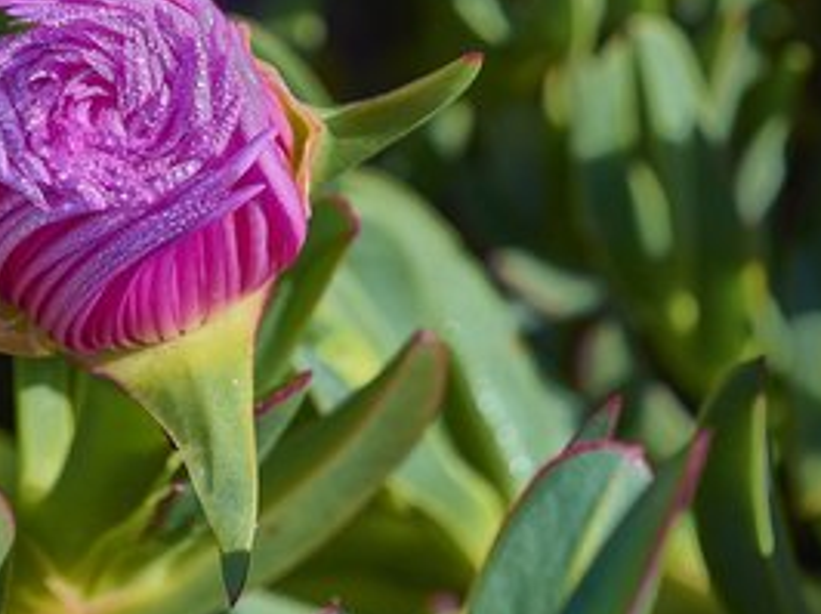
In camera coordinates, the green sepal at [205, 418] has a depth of 34.9 centimetres.
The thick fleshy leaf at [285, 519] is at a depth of 39.2 centimetres.
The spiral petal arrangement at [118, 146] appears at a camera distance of 34.0 centimetres.
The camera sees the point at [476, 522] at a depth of 42.5 centimetres.
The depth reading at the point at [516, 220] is 48.3 centimetres.
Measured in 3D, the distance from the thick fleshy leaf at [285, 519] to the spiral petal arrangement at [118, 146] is 6.7 centimetres.
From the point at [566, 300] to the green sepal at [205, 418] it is 12.7 centimetres.
